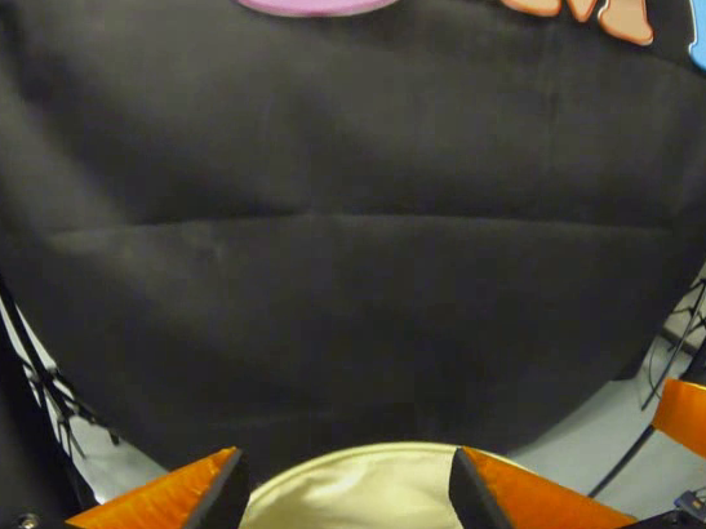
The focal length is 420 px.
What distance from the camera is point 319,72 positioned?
0.43 m

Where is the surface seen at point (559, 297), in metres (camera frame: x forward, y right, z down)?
(0.615, 0.339, 0.059)

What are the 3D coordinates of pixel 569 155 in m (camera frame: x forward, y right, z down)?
(0.509, 0.306, -0.177)

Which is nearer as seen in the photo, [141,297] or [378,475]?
[378,475]

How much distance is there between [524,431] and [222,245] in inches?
30.32

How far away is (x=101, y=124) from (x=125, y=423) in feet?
1.72

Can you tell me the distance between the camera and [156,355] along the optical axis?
50.9 cm

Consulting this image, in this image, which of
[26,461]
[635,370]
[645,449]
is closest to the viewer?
[26,461]

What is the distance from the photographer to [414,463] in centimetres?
39.8

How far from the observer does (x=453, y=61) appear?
44.0 centimetres

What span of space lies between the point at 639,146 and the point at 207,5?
642mm

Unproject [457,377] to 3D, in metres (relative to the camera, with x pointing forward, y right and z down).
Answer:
(0.656, 0.177, 0.216)

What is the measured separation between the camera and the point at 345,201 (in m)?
0.49

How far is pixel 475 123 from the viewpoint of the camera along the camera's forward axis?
477 mm

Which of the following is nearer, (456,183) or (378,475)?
(378,475)

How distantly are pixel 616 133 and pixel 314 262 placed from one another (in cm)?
49.3

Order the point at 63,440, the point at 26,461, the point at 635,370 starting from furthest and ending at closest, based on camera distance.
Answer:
the point at 635,370
the point at 63,440
the point at 26,461

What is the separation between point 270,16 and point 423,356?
576 millimetres

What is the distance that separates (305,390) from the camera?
0.58 meters

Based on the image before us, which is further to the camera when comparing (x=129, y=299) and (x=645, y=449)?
(x=645, y=449)

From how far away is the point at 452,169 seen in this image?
0.50 meters

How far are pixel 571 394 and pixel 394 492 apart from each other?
21.47 inches

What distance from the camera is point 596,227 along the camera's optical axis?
0.56 meters
